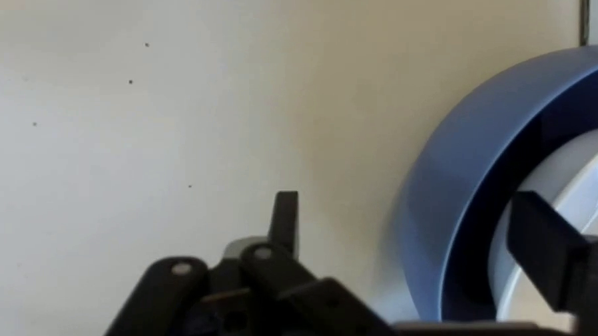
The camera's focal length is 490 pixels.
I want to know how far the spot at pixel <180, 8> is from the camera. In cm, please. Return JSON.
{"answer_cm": 17.5}
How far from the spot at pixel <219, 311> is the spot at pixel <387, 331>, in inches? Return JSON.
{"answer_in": 1.7}
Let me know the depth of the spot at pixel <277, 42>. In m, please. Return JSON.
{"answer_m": 0.193}
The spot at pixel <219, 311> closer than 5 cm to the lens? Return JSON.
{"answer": false}
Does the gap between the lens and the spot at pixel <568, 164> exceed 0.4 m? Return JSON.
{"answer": false}
